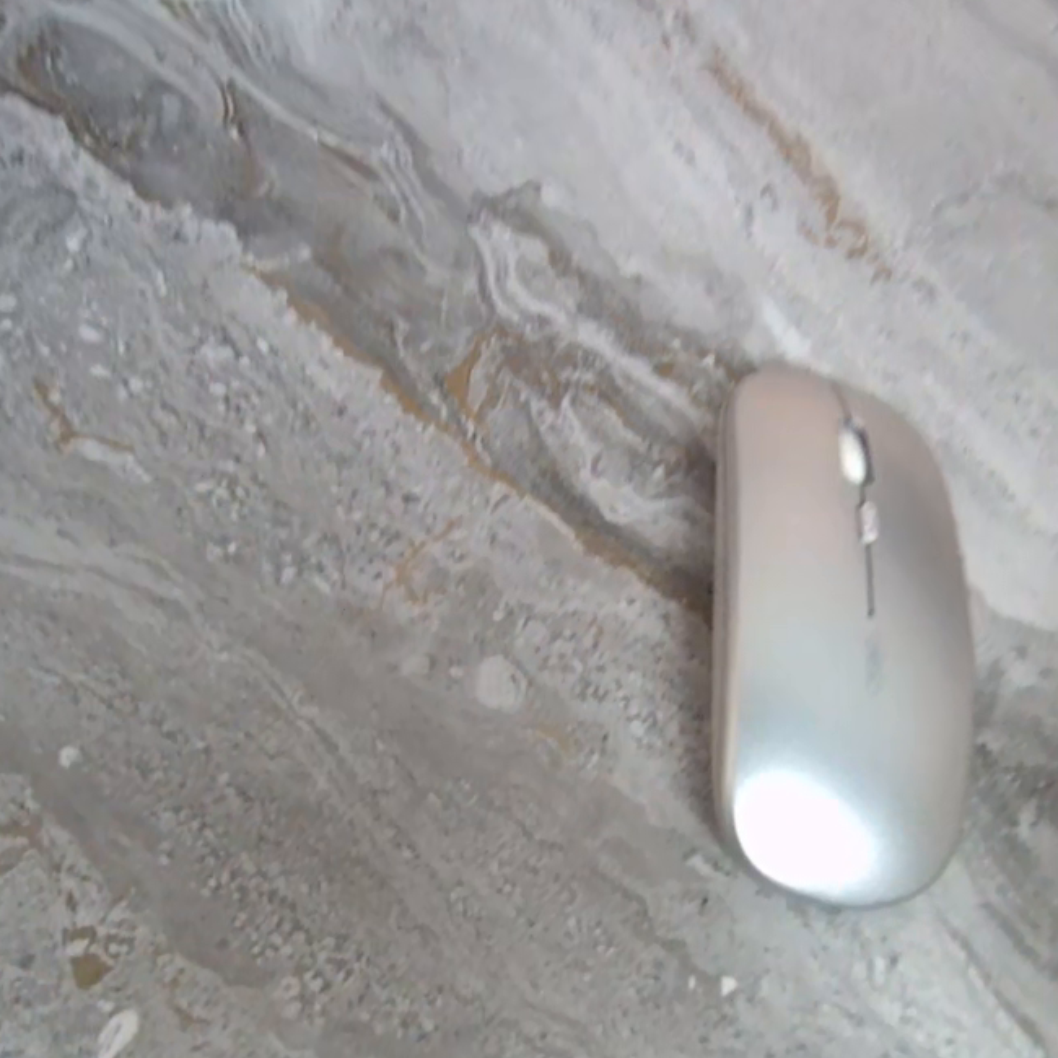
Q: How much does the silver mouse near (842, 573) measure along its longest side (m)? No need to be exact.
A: 0.10
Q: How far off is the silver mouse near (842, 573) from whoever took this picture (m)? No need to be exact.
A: 0.22
